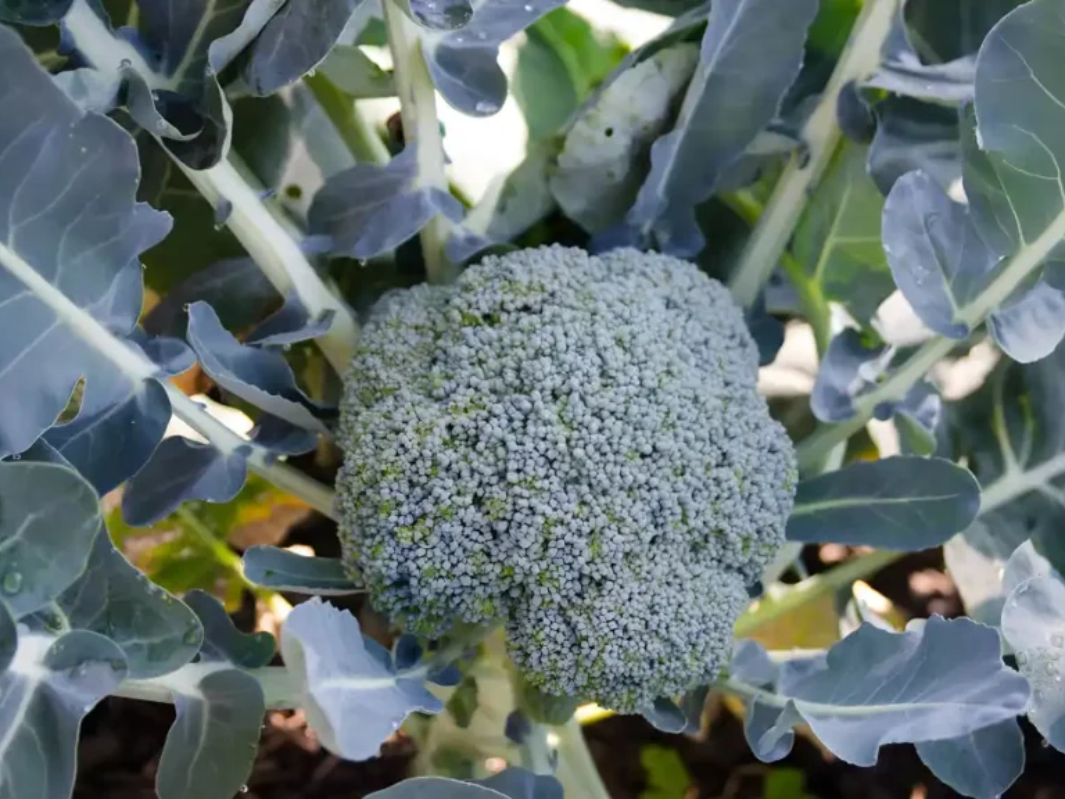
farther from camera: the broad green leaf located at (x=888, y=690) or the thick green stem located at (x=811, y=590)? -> the thick green stem
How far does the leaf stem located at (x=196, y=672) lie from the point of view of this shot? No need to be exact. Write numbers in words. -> four hundred fifty-eight millimetres
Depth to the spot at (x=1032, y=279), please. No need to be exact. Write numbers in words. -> four hundred seventy-one millimetres
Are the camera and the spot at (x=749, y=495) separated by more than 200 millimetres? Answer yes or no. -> yes
